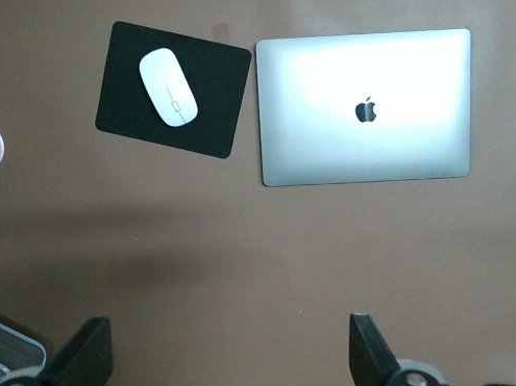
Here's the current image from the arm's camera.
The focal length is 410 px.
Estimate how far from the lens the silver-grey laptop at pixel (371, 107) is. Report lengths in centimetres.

58.0cm

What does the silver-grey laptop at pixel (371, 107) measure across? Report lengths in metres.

0.209m

